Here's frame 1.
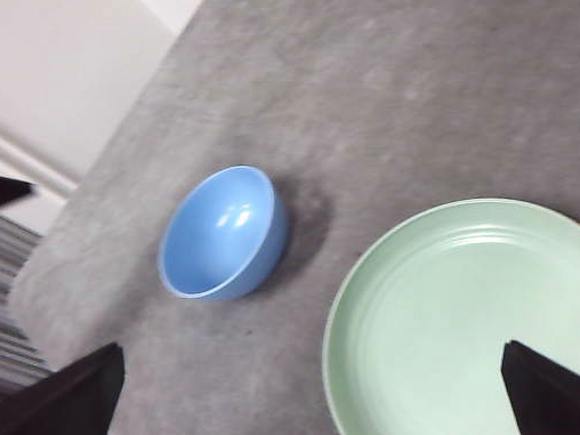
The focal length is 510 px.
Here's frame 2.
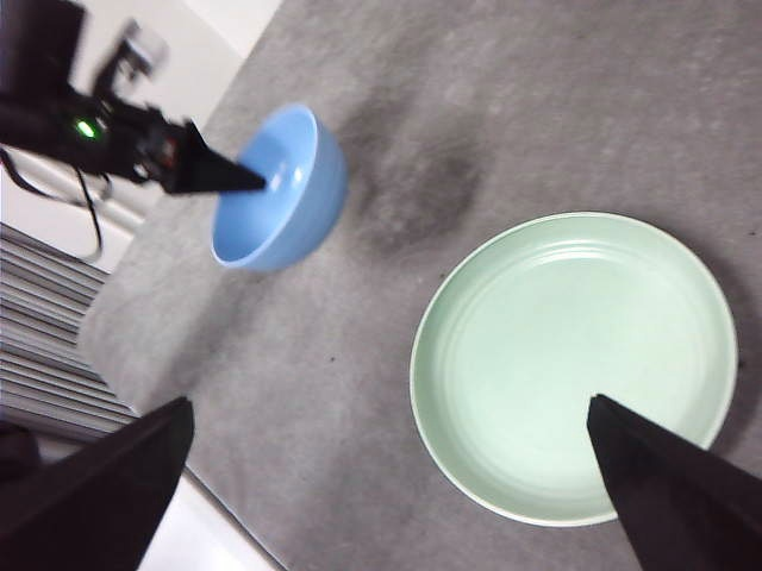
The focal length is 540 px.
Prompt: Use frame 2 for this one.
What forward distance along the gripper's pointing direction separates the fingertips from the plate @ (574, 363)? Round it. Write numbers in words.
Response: Twenty centimetres

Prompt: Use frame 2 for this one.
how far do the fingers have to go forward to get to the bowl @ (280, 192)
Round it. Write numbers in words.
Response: Thirty-five centimetres

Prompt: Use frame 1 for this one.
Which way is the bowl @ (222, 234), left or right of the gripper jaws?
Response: Left

